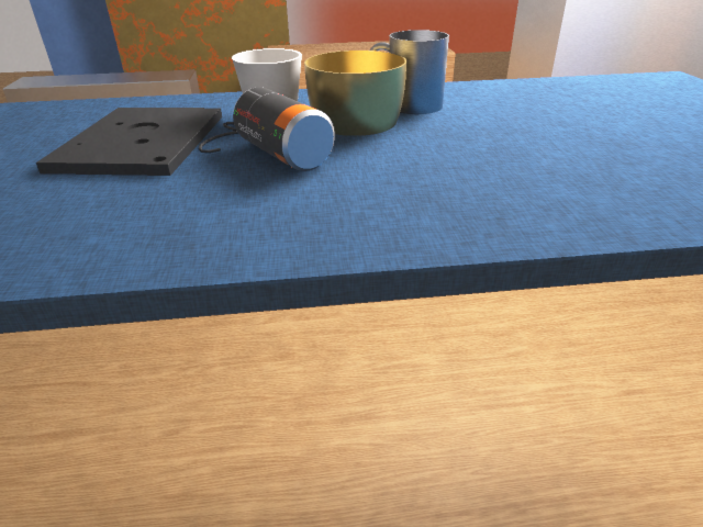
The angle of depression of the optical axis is 34 degrees.
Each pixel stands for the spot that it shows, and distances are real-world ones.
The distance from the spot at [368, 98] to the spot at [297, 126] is 13.5 centimeters.
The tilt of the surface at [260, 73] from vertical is 9 degrees.
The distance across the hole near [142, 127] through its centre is 4.1 centimeters.
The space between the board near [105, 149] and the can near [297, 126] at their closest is 5.4 centimeters.
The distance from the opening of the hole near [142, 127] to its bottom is 0.5 centimeters.
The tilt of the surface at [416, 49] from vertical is 0 degrees.
